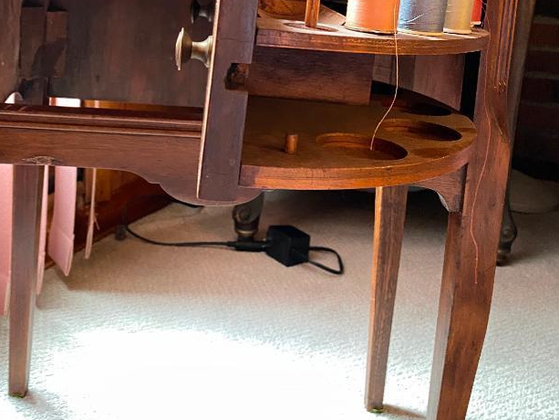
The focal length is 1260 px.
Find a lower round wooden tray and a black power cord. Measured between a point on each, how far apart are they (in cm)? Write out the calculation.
Lower round wooden tray: pixel (351, 142), depth ≈ 105.1 cm
Black power cord: pixel (272, 246), depth ≈ 164.9 cm
Gap in the image plane ≈ 18.9 cm
Depth gap = 164.9 - 105.1 = 59.8 cm
Straight-line distance = √(gap in the image plane² + depth gap²) = √(18.9² + 59.8²) = 62.7 cm
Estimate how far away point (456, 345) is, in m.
1.071
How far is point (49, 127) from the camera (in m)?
1.018
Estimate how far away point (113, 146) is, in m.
1.022
